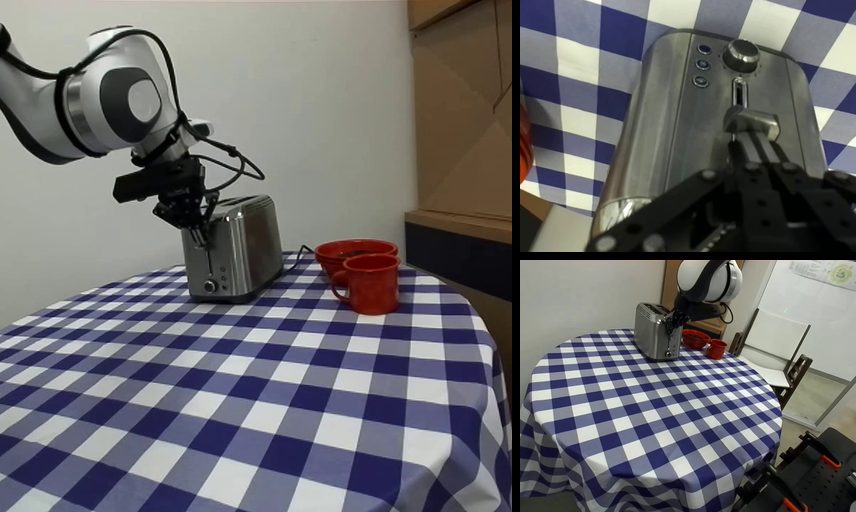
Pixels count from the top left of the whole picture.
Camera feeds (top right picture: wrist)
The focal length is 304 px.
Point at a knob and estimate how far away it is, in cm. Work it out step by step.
Pixel: (742, 55)
Edge pixels: (724, 50), (758, 61)
Span in the image = sqrt((758 - 724)^2 + (61 - 50)^2) = 36 px
True span ≈ 2.7 cm
Depth = focal length * true span / span in the image = 304 * 2.7 / 36 = 22.8 cm
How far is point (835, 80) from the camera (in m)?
0.29
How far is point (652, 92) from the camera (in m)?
0.21
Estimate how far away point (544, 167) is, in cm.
42.8
